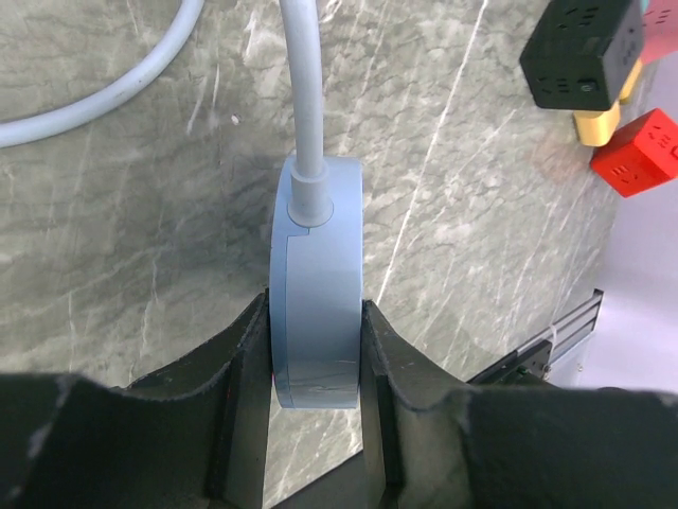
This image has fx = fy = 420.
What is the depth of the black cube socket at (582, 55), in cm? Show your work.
Physical size ≈ 8.5 cm
Opposite edges: (521, 55), (639, 55)
Size in the image = 639 - 521 = 118 px
Distance from the camera = focal length · physical size / size in the image = 420 · 8.5 / 118 = 30.3 cm
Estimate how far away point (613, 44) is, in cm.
28.0
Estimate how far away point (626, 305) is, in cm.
64.0
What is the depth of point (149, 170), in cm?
16.9
